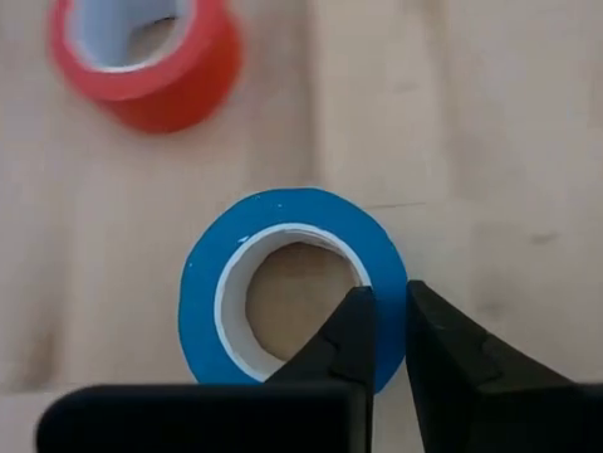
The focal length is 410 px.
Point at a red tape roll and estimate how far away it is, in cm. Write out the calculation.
Location: (162, 93)
Edges: (59, 66), (240, 66)
Size in the image = 240 - 59 = 181 px
True size ≈ 4.9 cm
Distance from the camera = focal length * true size / size in the image = 410 * 4.9 / 181 = 11.1 cm
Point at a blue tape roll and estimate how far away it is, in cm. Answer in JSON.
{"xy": [279, 218], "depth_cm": 10.5}
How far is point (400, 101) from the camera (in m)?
0.114
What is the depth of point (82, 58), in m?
0.112
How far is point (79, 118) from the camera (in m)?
0.114
